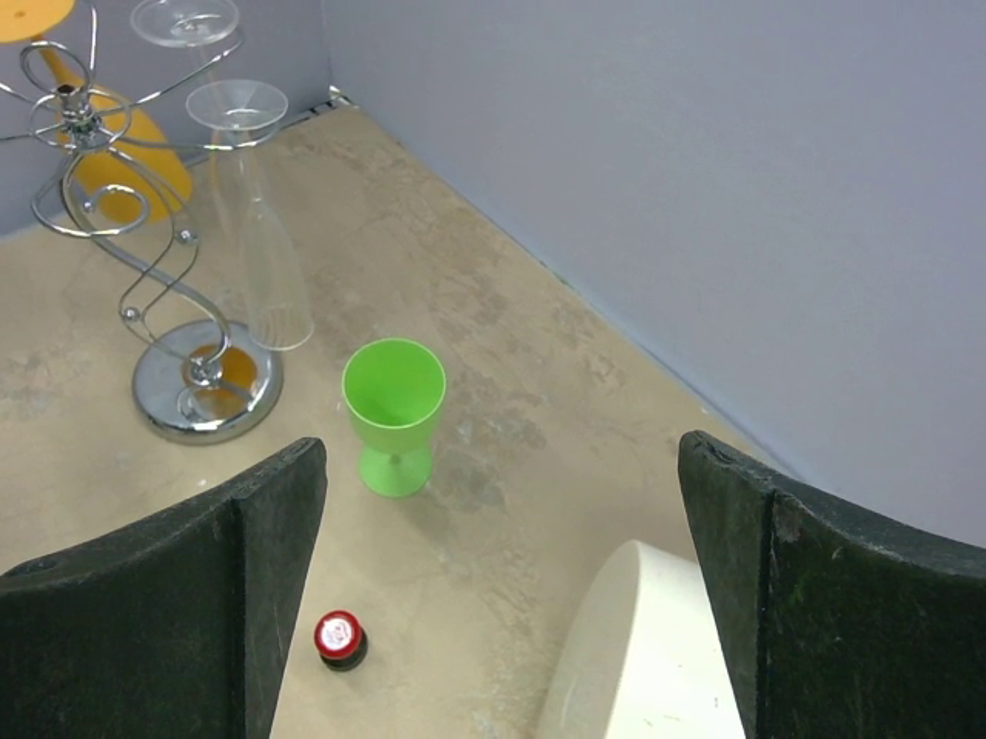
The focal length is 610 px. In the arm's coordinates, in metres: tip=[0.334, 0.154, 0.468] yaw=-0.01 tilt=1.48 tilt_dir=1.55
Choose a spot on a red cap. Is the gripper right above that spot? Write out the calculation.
Red cap: at (336, 631)
Spot straight below the gripper: (425, 678)
Offset right in the picture ≈ -0.073 m
Offset up in the picture ≈ 0.022 m
Picture right, in the arm's axes = (cos(yaw), sin(yaw)) = (cos(-0.01), sin(-0.01)) = (1.000, -0.010)
Picture up, in the arm's axes = (-sin(yaw), cos(yaw)) = (0.010, 1.000)
Move = offset right × picture right + offset up × picture up = -0.073 × (1.000, -0.010) + 0.022 × (0.010, 1.000) = (-0.073, 0.023) m
Target = tip + move = (0.334, 0.154) + (-0.073, 0.023) = (0.261, 0.177) m
Length of the move = √((-0.073)² + 0.023²) = 0.077 m
Lined up (within 0.02 m)? 0.077 ≥ 0.02, so no
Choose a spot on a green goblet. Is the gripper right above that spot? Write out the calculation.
Green goblet: at (395, 376)
Spot straight below the gripper: (425, 678)
Offset right in the picture ≈ -0.047 m
Offset up in the picture ≈ 0.227 m
Picture right, in the arm's axes = (cos(yaw), sin(yaw)) = (cos(-0.01), sin(-0.01)) = (1.000, -0.010)
Picture up, in the arm's axes = (-sin(yaw), cos(yaw)) = (0.010, 1.000)
Move = offset right × picture right + offset up × picture up = -0.047 × (1.000, -0.010) + 0.227 × (0.010, 1.000) = (-0.045, 0.227) m
Target = tip + move = (0.334, 0.154) + (-0.045, 0.227) = (0.289, 0.381) m
Length of the move = √((-0.045)² + 0.227²) = 0.231 m
Lined up (within 0.02 m)? 0.231 ≥ 0.02, so no
